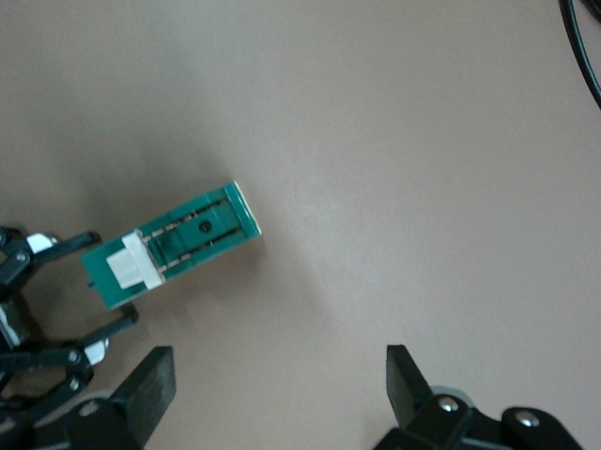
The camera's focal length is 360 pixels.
Pixel (563, 378) is how far from the camera? I need it in cm. Roughly is fine.

33

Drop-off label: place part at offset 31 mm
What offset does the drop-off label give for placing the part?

The label gives an offset of 31 mm.

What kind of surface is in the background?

A plain, smooth greyish-beige surface

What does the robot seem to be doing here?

It seems to be handling or reaching for a small plastic part.

At what distance from the camera does pixel (419, 210) appear? I need it in cm. Roughly is fine.

30

I'd like the distance from the camera to pixel (229, 232). I need it in cm. Roughly is fine.

25

Given 14 centimeters, is the point at (128, 263) nearer the camera than that?

nope

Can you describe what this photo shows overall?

A small teal and white plastic part sits on a plain greyish-beige surface, close to a black jointed mechanism at the left edge. Black gripper parts with silver screws show along the bottom. A dark cable curves through the top right corner.

